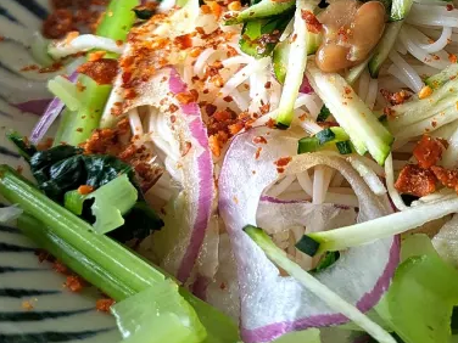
Check whether the width of the sliced red onion at pixel x=183, y=172 is under 3cm. Answer yes or no.
Answer: yes
